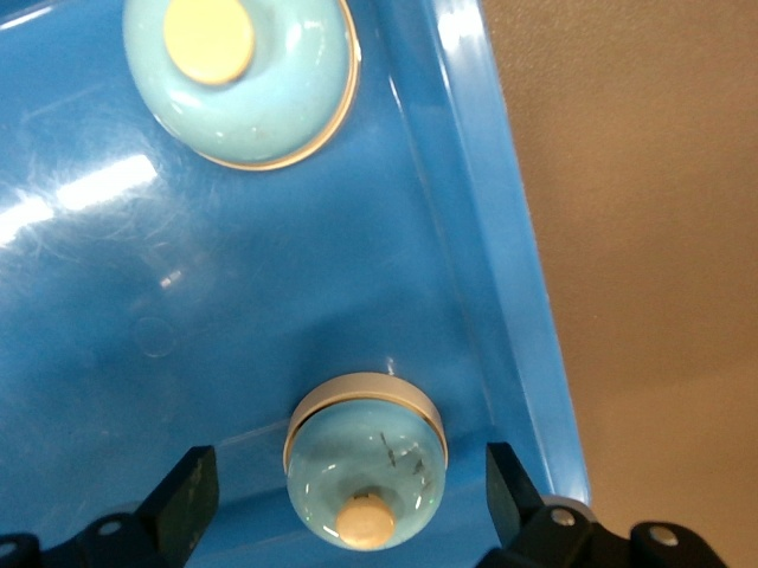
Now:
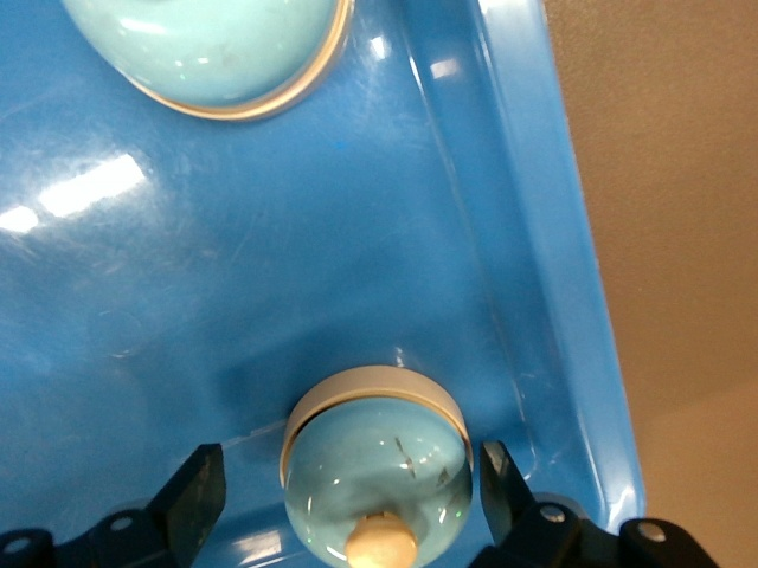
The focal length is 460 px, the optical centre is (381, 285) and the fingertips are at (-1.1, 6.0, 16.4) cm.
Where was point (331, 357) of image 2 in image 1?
[330, 364]
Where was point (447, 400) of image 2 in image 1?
[426, 403]
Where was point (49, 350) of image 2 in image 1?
[95, 348]
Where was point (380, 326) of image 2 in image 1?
[372, 338]
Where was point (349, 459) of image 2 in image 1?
[342, 450]
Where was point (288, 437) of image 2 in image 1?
[291, 430]
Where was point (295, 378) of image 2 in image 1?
[299, 380]
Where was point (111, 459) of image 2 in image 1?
[140, 445]
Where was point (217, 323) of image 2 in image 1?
[236, 332]
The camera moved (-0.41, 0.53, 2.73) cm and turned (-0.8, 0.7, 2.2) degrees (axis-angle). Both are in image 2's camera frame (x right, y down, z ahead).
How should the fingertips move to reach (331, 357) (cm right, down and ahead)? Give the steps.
Same point in image 1: (330, 364)
Lens distortion: small
Corrected for the turn = (330, 364) rotated by (0.8, -0.7, -2.2) degrees = (327, 360)
Disparity in x = 327 − 331 = -4 px, too small to triangulate
Estimated depth ≈ 15.0 cm
Right of the camera = (x − centre x) × depth ÷ focal length = (331 − 381) × 15.0 ÷ 460 = -1.6 cm
Down from the camera = (y − centre y) × depth ÷ focal length = (357 − 285) × 15.0 ÷ 460 = 2.3 cm
Offset = (right, down, depth) − fingertips = (-1.6, 2.3, 15.0) − (-1.1, 6.0, 16.4) = (-0.5, -3.7, -1.4) cm
Between the fingers? no
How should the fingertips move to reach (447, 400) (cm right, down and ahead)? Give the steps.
Same point in image 1: (426, 403)
Lens distortion: small
Corrected for the turn = (426, 403) rotated by (0.8, -0.7, -2.2) degrees = (425, 394)
Disparity in x = 425 − 447 = -22 px
Pixels from centre = 425 − 381 = 44 px
Depth = (focal length × move right − pixels from centre × move ahead) ÷ disparity = (460 × (-0.41) − 44 × 2.73) ÷ (-22) = (-188.6 − 120.12) ÷ (-22) = -308.72 ÷ (-22) = 14.0 cm
Right of the camera = (x − centre x) × depth ÷ focal length = (447 − 381) × 14.0 ÷ 460 = 2.0 cm
Down from the camera = (y − centre y) × depth ÷ focal length = (400 − 285) × 14.0 ÷ 460 = 3.5 cm
Offset = (right, down, depth) − fingertips = (2.0, 3.5, 14.0) − (-1.1, 6.0, 16.4) = (3.1, -2.5, -2.4) cm
Between the fingers? no
